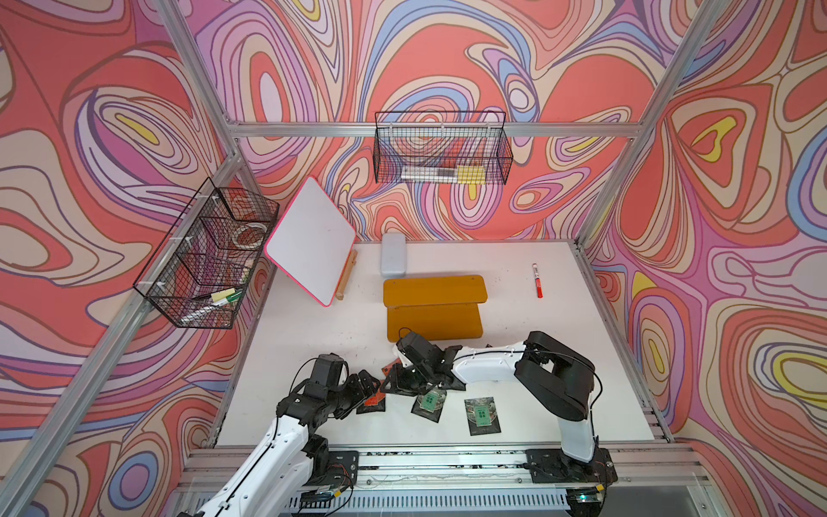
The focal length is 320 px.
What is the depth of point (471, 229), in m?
1.226
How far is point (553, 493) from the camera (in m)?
0.721
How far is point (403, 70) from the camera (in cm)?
82.1
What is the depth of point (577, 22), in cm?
74.5
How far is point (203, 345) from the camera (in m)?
0.834
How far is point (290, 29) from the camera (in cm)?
75.1
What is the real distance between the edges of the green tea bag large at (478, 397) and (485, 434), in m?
0.090
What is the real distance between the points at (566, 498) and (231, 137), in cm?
126.7
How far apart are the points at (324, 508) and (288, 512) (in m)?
0.077
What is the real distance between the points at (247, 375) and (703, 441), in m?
1.186
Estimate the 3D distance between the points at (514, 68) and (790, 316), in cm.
77.7
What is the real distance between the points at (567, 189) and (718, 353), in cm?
62.6
